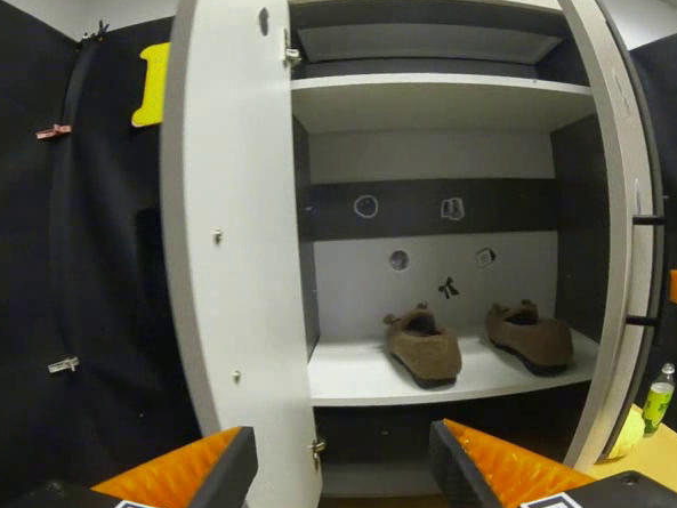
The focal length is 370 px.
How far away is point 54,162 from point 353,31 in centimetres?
86.2

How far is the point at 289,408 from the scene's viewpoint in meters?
0.335

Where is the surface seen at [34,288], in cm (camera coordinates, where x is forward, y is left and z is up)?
(68.8, 77.4, -9.6)

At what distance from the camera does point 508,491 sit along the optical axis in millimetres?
78

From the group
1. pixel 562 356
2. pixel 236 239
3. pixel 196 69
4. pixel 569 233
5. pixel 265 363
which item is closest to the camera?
pixel 196 69

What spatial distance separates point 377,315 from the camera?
707 millimetres

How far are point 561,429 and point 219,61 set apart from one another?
767mm

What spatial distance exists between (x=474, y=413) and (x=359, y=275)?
0.396 metres

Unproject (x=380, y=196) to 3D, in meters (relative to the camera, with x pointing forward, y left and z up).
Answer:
(0.685, -0.081, 0.124)

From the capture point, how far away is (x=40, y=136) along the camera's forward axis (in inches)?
27.20

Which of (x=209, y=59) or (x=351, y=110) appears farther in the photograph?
(x=351, y=110)

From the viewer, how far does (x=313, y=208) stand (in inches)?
27.28

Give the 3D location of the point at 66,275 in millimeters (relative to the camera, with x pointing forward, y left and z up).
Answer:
(778, 727, -63)

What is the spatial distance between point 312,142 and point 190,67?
537 mm

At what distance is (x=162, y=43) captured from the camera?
0.841 m

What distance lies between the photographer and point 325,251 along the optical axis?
27.57 inches

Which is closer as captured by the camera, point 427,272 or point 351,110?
point 351,110

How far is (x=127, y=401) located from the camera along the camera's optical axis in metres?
0.852

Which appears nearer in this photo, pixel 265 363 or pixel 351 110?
pixel 265 363

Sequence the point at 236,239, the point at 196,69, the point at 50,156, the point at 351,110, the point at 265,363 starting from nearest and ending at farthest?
the point at 196,69
the point at 236,239
the point at 265,363
the point at 351,110
the point at 50,156

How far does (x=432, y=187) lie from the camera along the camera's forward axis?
67.8 cm

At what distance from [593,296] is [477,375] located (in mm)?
277

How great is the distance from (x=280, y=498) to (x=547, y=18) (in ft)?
2.727
